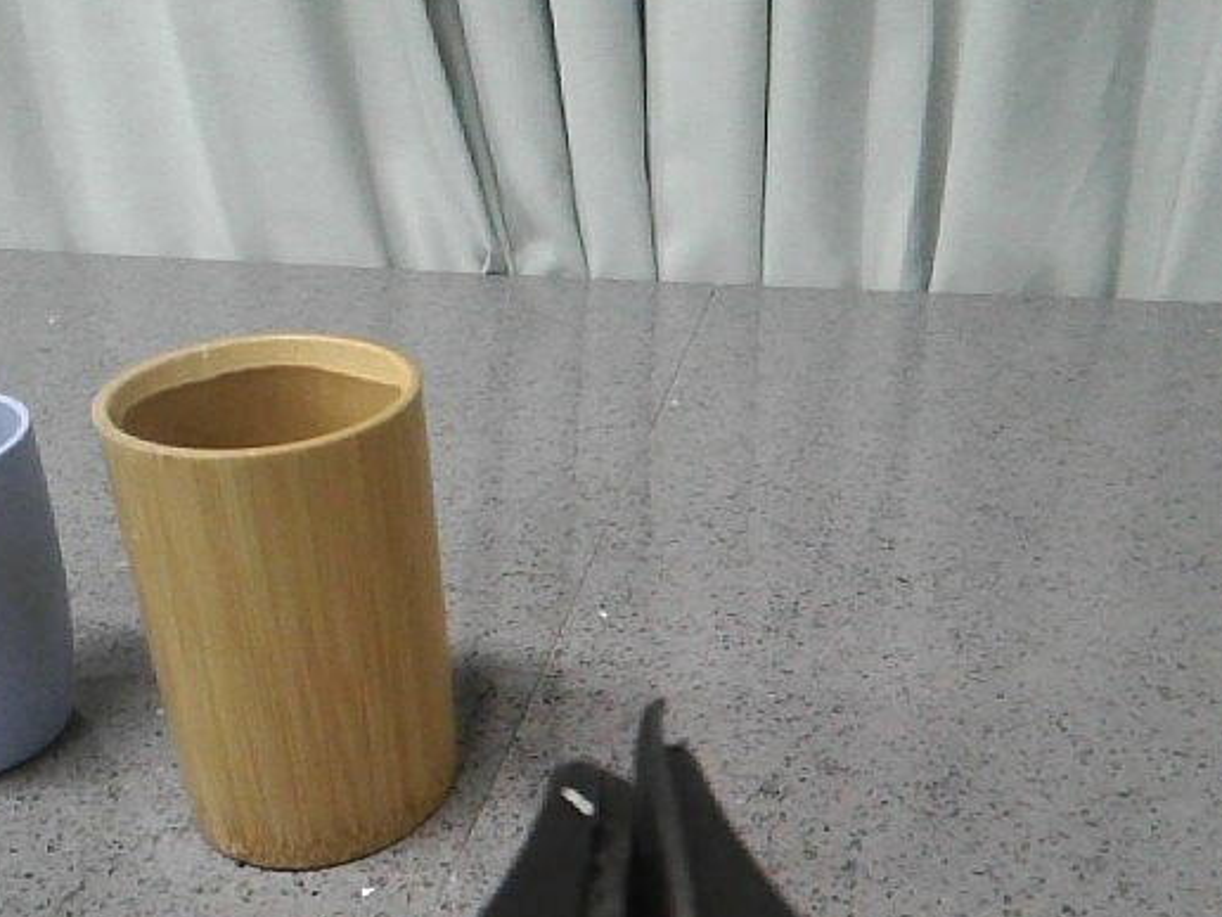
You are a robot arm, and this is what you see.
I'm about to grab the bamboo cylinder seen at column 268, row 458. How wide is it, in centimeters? Approximately 7.6 centimeters
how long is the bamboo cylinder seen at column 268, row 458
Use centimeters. Approximately 15.1 centimeters
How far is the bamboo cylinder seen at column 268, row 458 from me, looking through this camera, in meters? Approximately 0.271 meters
